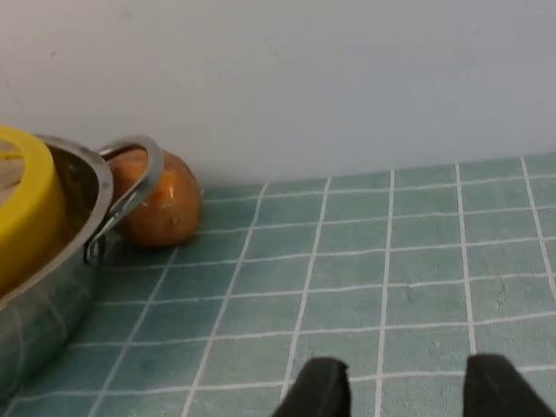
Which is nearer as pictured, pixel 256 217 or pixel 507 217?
pixel 507 217

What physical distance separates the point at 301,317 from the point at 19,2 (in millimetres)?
300

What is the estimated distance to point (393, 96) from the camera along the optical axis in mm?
572

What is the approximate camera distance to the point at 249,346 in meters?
0.443

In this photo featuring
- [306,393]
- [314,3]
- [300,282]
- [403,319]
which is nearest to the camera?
[306,393]

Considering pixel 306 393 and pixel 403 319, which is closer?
pixel 306 393

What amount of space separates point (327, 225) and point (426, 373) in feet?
0.542

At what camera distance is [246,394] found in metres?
0.410

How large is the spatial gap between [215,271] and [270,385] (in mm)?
120

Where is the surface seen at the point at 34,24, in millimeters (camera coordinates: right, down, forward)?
(-166, -127, 582)

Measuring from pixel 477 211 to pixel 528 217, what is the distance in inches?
1.34

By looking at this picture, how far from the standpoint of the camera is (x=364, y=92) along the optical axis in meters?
0.573

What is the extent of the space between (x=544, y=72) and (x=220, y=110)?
0.235 meters

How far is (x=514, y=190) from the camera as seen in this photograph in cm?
54.0

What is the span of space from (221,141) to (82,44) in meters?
0.116

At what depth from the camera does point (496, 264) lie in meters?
0.467

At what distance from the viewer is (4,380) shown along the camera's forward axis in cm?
41.7

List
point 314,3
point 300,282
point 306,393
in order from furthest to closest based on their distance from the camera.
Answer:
point 314,3 > point 300,282 > point 306,393

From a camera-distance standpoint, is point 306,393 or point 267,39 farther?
point 267,39

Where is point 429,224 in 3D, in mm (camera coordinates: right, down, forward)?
(99, 10, 519)

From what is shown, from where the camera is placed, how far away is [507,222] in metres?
0.505

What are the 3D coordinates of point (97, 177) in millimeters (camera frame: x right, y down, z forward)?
(-104, -18, 487)

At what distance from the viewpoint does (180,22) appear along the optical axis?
0.567 m
